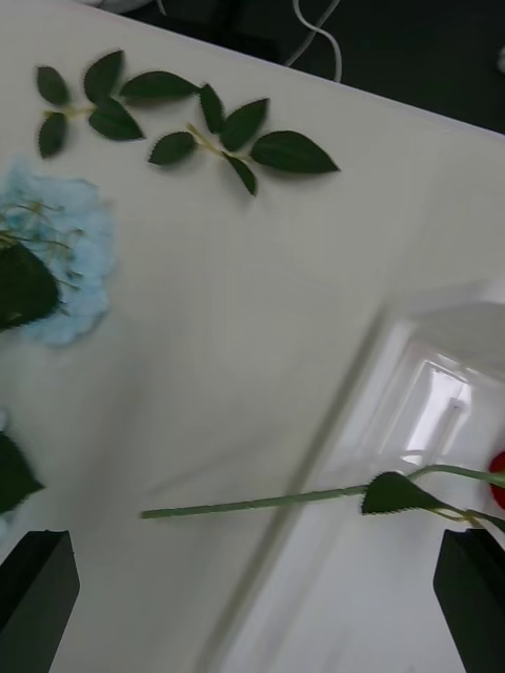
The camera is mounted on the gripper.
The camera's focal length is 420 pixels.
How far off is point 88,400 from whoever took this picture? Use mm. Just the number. 352
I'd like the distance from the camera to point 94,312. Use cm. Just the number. 36.1
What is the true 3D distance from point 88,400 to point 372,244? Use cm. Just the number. 27.2
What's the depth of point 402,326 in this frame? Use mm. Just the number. 306
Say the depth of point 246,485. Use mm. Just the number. 326
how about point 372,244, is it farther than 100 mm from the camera Yes.
